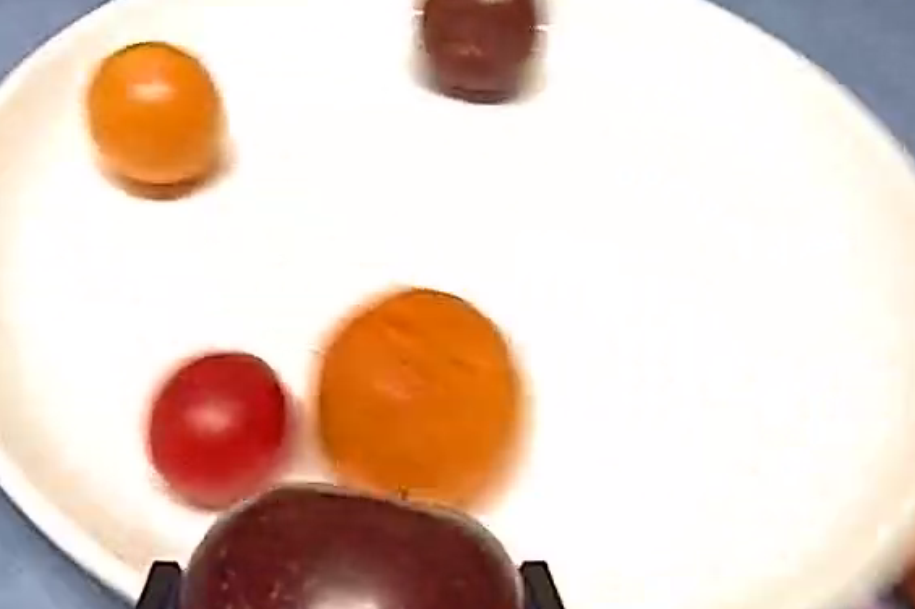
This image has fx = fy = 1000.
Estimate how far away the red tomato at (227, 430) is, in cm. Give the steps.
Actual size: about 2.7 cm
Edge pixels: (148, 430), (287, 430)
Apparent size = 287 - 148 = 139 px
Distance from the camera = focal length * actual size / apparent size = 1000 * 2.7 / 139 = 19.4 cm
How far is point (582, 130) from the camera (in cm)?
29.2
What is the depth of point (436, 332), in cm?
18.9
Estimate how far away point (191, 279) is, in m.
0.247
